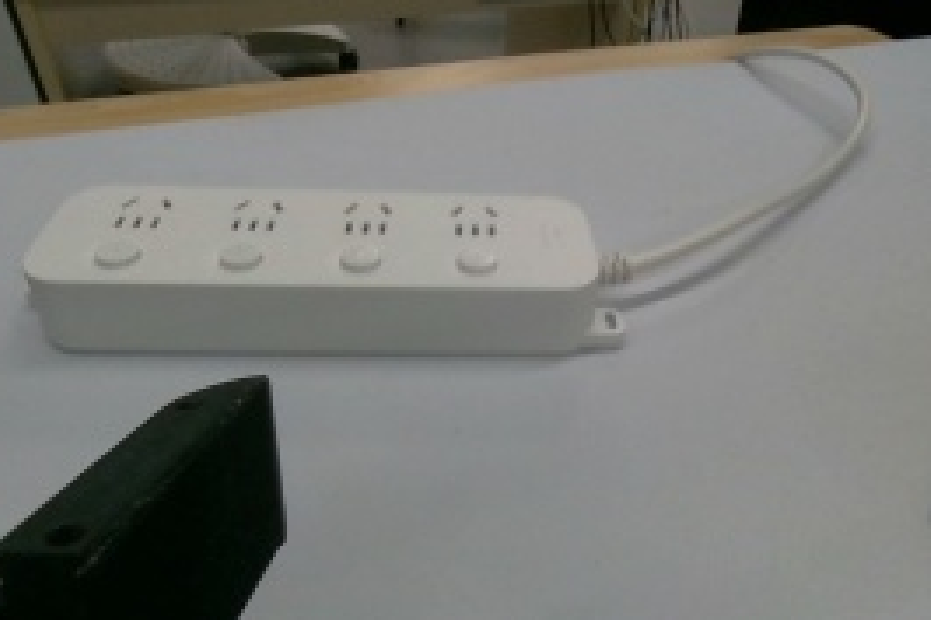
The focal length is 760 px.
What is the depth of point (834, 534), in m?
0.240
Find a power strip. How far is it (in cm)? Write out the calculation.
Position in the image: (173, 267)
Endpoints: (26, 269), (596, 269)
Apparent span = 596 - 26 = 570 px
True span: about 19.6 cm
Depth = focal length * true span / apparent span = 760 * 19.6 / 570 = 26.1 cm
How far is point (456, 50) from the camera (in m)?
2.196
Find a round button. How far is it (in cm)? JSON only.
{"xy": [113, 253], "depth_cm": 26.2}
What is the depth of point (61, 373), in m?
0.264
